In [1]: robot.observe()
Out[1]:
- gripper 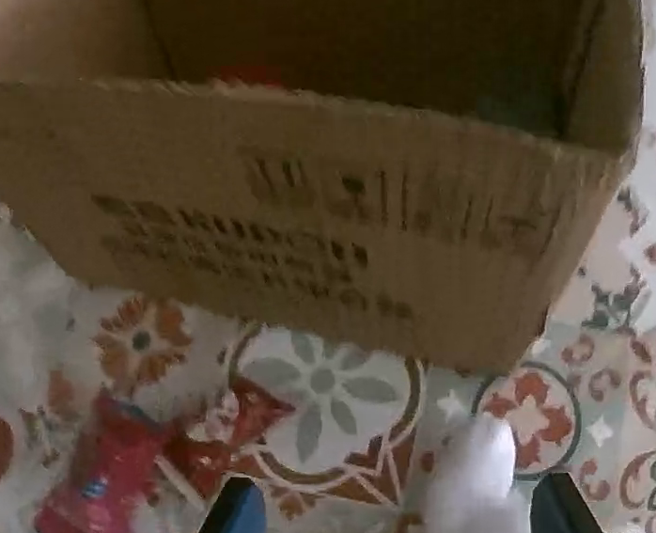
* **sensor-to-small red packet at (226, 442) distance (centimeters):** 22.6
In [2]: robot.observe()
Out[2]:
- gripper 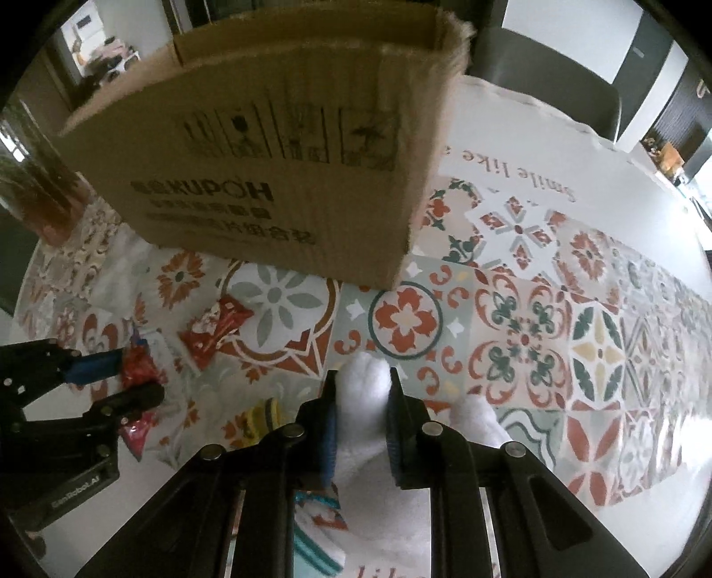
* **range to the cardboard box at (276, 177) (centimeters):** 9.5
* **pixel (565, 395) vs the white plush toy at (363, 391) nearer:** white plush toy at (363, 391)
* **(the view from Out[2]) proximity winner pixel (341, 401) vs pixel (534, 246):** pixel (341, 401)
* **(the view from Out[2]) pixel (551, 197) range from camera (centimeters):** 22.2
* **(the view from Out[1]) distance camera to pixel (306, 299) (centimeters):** 22.3
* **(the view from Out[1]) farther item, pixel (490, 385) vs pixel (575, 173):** pixel (490, 385)
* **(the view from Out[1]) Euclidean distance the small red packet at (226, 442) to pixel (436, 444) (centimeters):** 8.9
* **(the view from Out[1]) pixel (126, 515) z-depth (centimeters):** 22.3
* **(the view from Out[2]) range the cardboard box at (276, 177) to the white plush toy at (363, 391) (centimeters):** 9.0
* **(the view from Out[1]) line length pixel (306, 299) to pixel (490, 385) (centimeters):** 9.1
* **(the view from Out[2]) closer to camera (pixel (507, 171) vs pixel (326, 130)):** pixel (326, 130)
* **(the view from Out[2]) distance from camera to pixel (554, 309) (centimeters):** 18.2
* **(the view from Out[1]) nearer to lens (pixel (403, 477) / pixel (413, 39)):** pixel (403, 477)
